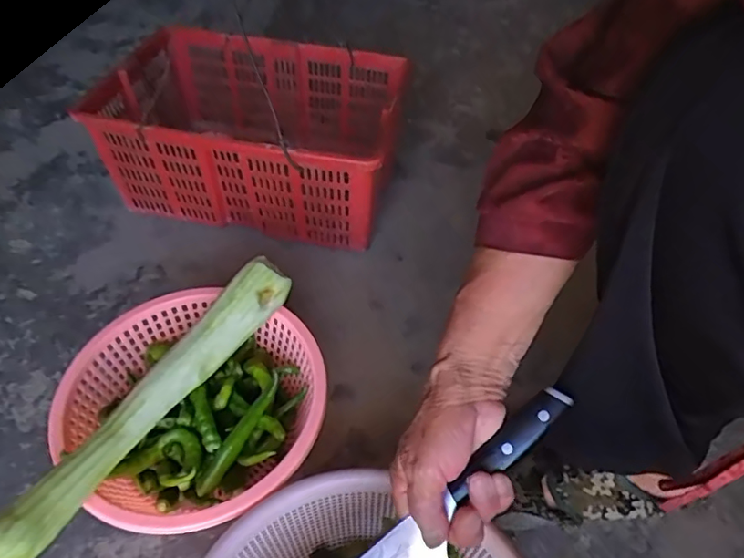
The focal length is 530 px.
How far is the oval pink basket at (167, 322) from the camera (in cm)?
52.5
